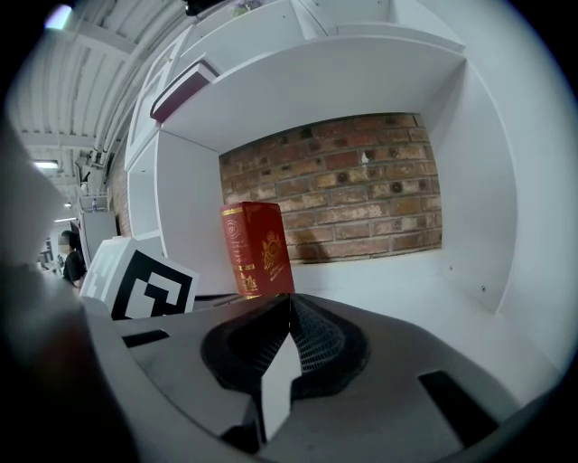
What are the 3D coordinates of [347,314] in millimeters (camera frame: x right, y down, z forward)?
(34, 51, 70)

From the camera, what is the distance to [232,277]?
0.447m

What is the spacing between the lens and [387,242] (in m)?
0.399

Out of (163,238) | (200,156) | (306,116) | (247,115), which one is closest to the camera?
(163,238)

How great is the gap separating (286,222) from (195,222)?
11.45 inches

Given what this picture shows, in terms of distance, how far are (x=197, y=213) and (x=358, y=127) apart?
0.569 m

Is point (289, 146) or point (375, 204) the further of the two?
point (289, 146)

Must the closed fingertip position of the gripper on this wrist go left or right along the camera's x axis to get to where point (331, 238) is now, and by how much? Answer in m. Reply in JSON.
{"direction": "right", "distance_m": 0.148}

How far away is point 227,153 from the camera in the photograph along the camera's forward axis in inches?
20.11

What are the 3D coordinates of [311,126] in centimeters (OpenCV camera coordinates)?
(7.3, -35.7, 40.7)

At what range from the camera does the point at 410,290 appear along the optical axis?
1.028ft

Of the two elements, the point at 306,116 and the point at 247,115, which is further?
the point at 306,116

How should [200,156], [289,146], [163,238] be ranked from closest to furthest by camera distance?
[163,238], [200,156], [289,146]

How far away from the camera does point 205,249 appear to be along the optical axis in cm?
35.4

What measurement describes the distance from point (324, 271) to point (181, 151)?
0.541 metres

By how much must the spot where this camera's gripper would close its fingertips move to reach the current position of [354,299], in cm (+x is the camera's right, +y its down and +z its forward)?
(20.4, 16.4, 26.2)

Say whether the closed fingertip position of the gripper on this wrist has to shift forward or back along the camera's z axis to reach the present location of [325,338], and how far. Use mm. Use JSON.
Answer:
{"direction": "back", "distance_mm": 43}

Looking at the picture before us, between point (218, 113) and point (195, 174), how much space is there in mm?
181

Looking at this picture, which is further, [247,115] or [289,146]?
[289,146]

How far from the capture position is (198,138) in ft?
1.033

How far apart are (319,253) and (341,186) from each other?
0.238m

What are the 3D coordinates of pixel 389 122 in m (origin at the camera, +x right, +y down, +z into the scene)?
(0.338, -0.361, 0.332)

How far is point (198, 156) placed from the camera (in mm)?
344

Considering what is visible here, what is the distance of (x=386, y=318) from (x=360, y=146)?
0.483 meters

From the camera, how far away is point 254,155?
48.0cm

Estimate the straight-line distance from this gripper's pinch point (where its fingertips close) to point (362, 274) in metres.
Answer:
0.348

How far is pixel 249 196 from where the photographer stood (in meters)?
0.511
